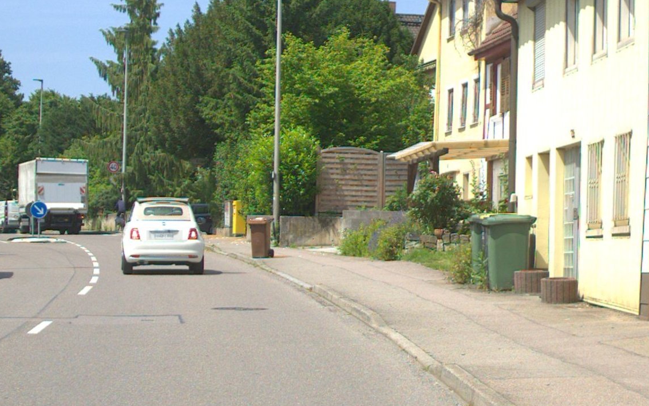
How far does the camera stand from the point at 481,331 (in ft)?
68.1

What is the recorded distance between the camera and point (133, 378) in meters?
16.0

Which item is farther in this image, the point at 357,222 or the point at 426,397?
the point at 357,222

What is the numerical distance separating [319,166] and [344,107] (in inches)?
216

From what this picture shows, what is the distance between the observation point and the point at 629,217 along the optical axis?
77.6ft

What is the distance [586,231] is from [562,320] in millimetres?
5284

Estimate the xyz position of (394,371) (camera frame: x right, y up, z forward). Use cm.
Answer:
(61, -145, 1701)

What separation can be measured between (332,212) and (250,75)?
14.7 meters

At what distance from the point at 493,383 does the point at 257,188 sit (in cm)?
5633

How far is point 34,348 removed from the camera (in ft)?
63.2

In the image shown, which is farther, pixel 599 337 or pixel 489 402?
pixel 599 337

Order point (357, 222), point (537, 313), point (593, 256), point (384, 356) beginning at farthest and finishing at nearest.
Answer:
point (357, 222)
point (593, 256)
point (537, 313)
point (384, 356)

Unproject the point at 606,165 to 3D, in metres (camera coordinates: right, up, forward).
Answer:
(3.58, 0.47, 24.89)

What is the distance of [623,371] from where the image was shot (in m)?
15.4

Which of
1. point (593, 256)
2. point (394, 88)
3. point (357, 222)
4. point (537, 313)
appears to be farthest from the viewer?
point (394, 88)

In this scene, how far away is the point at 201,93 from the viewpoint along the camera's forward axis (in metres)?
74.6

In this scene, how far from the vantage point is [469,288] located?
91.9 ft

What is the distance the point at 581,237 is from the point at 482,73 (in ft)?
76.9

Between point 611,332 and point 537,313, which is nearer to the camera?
point 611,332

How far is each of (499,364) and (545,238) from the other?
11.7 metres

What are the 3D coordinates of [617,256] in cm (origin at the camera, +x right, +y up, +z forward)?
(360, -65, 2414)

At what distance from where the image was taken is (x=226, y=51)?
74141 millimetres

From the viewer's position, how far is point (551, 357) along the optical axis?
1707 centimetres
